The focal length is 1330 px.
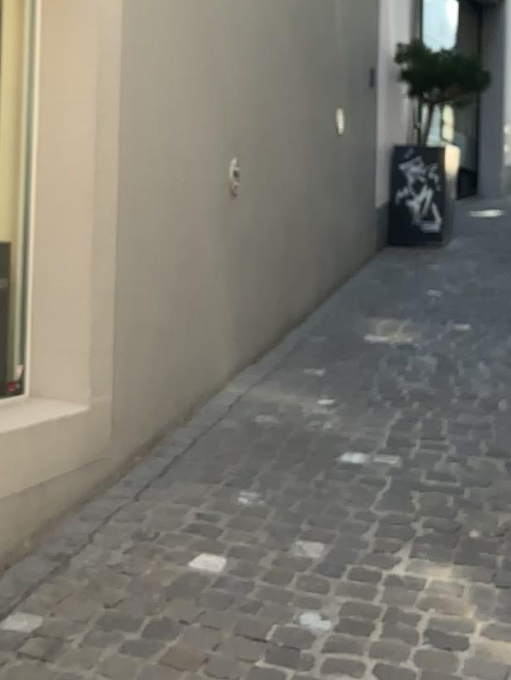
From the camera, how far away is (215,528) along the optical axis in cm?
379

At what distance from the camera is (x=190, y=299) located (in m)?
4.77

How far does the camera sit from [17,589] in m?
3.30

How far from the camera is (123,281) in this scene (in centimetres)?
428

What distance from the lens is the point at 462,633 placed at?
126 inches

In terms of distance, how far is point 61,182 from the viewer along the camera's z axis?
13.0 ft

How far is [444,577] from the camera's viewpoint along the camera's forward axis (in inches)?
138

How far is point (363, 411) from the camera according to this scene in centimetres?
495

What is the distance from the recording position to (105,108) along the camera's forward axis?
3999 millimetres
